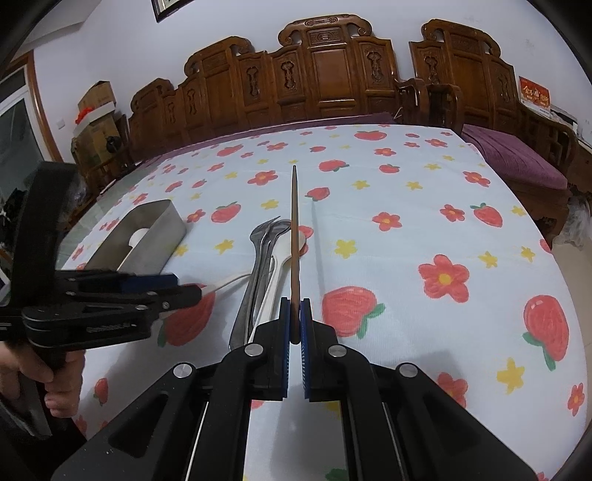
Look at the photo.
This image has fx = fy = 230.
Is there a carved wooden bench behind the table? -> Yes, there is a carved wooden bench behind the table.
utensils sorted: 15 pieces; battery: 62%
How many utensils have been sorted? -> 15 pieces have been sorted.
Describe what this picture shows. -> A black gripper holds a thin brown stick over a covered table with some utensils and a grey container on it, while a hand grips a black handle at the left and carved wooden seats stand behind.
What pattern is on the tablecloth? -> Strawberries and small red and yellow flowers
What's the distance from my viewpoint to the tabletop near column 407, row 229 in centimetres? Format: JSON -> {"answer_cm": 23.5}
